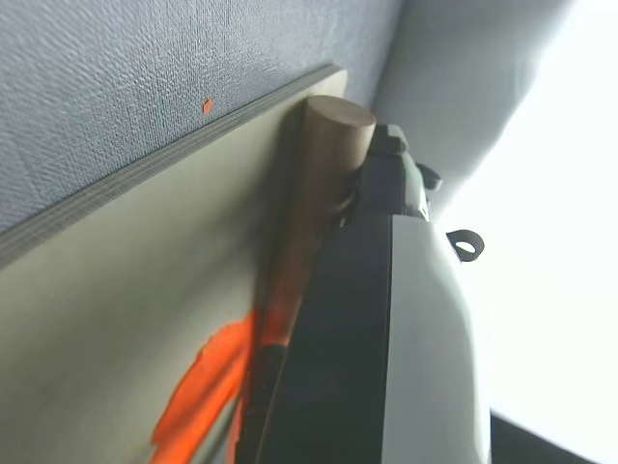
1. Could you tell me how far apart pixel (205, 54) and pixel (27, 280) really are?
about 5.4 centimeters
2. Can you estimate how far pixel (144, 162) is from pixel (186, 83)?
about 1.9 centimeters
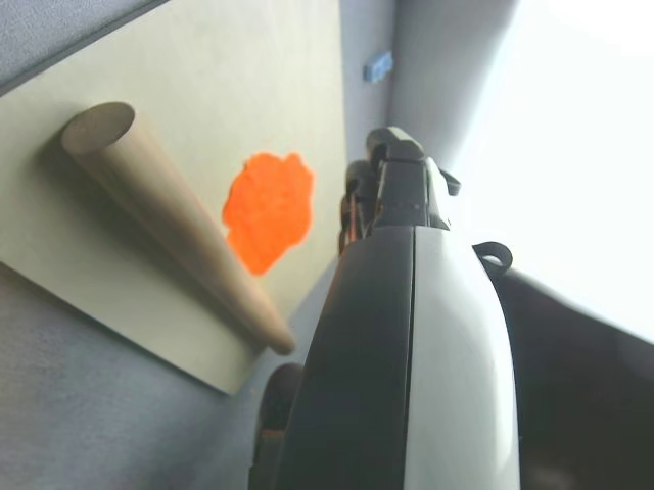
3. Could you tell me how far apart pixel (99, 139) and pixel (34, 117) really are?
about 2.1 centimeters
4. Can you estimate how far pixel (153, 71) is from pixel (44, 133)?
about 4.6 centimeters
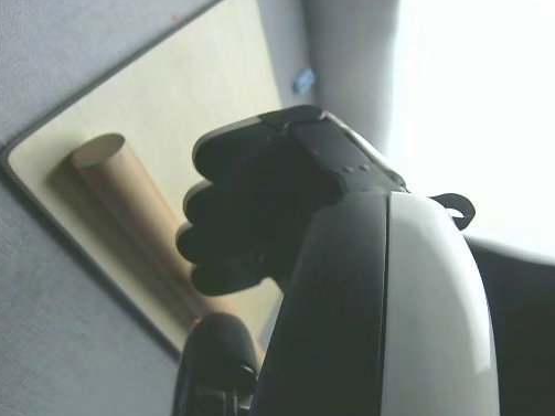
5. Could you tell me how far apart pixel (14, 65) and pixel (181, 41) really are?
about 8.9 centimeters
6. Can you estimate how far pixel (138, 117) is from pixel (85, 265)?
about 7.7 centimeters
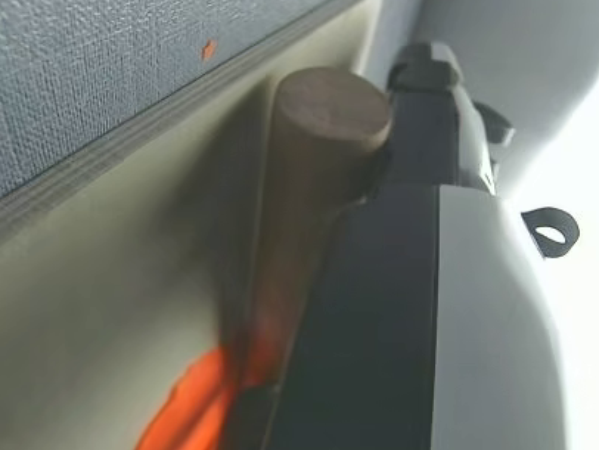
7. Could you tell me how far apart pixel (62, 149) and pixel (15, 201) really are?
about 1.0 centimeters
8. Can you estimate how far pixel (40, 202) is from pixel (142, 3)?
about 3.1 centimeters
